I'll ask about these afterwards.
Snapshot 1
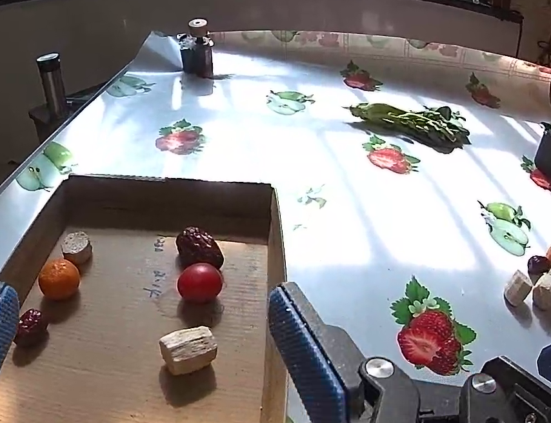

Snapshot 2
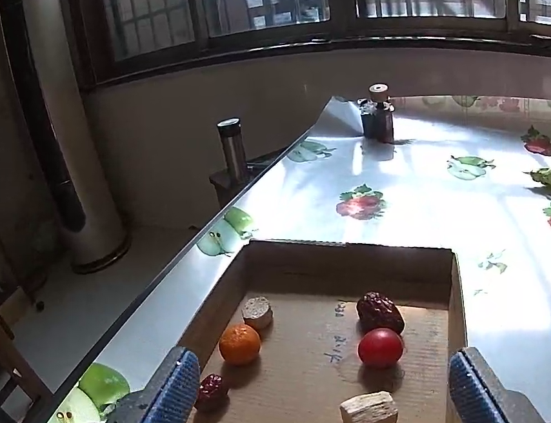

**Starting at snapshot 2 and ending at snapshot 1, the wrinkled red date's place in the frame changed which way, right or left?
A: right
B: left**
B

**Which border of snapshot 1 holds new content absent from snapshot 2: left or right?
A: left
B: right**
B

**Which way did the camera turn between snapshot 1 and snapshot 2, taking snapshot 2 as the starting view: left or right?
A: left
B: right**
B

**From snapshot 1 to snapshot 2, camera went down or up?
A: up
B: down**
A

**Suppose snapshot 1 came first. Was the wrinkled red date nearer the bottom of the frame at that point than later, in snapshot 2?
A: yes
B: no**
B

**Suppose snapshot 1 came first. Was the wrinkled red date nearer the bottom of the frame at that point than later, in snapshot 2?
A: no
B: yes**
A

